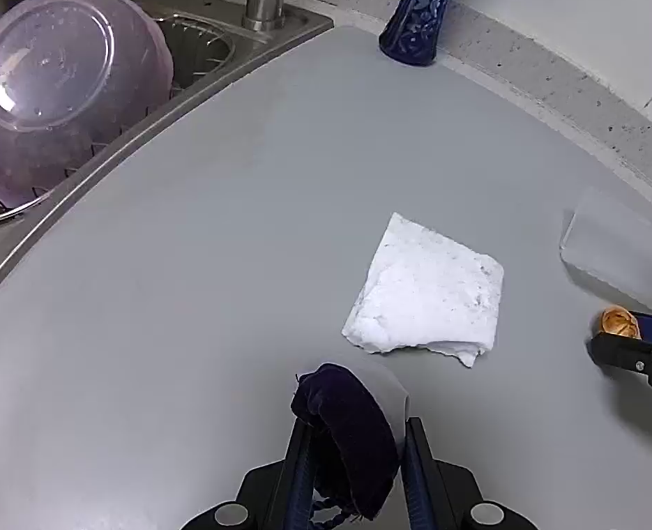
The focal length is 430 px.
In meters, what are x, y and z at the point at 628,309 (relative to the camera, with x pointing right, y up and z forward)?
(0.212, -0.024, 0.246)

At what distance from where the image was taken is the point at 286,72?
0.322 meters

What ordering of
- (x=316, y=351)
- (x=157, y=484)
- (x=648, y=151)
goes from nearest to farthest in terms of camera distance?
(x=157, y=484) → (x=316, y=351) → (x=648, y=151)

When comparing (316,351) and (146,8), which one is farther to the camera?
(146,8)

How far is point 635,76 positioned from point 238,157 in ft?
1.208

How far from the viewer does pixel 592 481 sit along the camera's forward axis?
17.3 centimetres

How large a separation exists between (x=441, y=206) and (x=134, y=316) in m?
0.189

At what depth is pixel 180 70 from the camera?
13.10 inches

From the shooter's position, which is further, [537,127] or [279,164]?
[537,127]

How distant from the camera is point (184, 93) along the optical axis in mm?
280

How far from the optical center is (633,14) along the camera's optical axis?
0.265 m

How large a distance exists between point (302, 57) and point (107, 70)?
163 mm

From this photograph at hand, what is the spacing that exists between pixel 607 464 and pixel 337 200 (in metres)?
0.219

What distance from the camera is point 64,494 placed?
0.136 m

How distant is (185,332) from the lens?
18.8 cm

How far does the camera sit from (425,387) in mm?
191

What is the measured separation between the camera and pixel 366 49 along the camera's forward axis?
14.52 inches

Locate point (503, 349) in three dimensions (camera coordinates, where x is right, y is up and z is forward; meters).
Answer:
(0.094, -0.043, 0.210)

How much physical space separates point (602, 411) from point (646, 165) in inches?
11.62

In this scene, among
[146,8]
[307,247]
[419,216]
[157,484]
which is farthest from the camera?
[146,8]

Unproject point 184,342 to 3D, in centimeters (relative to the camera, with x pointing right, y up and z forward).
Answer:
(-6.5, -3.4, 18.5)

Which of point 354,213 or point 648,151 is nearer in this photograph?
point 354,213

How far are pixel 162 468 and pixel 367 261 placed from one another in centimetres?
14.4
